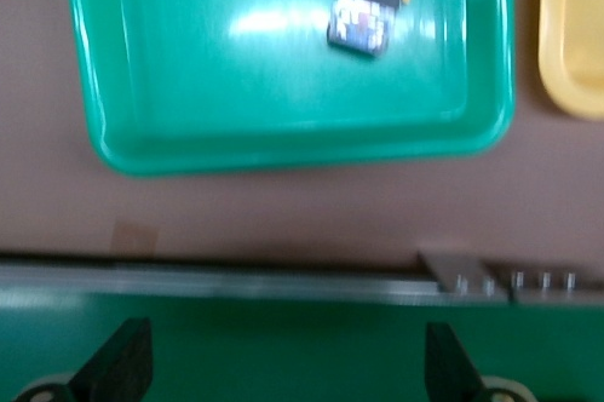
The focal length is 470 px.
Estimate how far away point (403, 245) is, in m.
0.313
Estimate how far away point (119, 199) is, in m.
0.307
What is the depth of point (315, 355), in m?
0.247
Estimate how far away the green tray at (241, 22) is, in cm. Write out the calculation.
True size ≈ 25.0 cm
Endpoints: (74, 22), (512, 22)
Size in pixels = 512 − 74 = 438 px
Distance = focal length × true size ÷ size in pixels = 470 × 25.0 ÷ 438 = 26.8 cm
